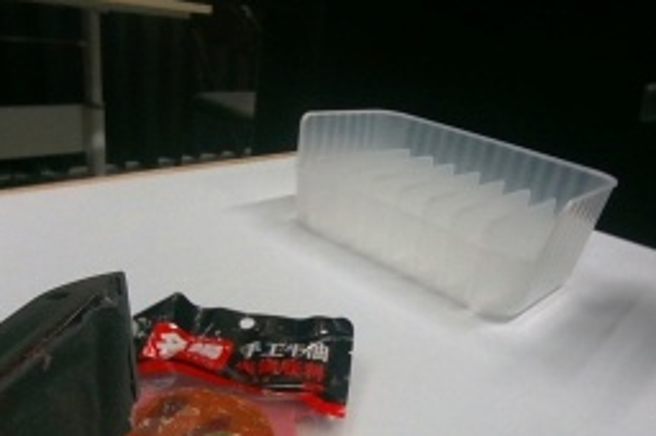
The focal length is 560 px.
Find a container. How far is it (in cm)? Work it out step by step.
Location: (454, 206)
Edge pixels: (298, 169), (577, 254)
Size in pixels = sqrt((577 - 298)**2 + (254 - 169)**2) = 292 px
Physical size ~ 23.0 cm
Distance = focal length * physical size / size in pixels = 560 * 23.0 / 292 = 44.1 cm
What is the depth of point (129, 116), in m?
2.478
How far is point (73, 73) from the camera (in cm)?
202.9
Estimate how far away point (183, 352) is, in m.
0.279
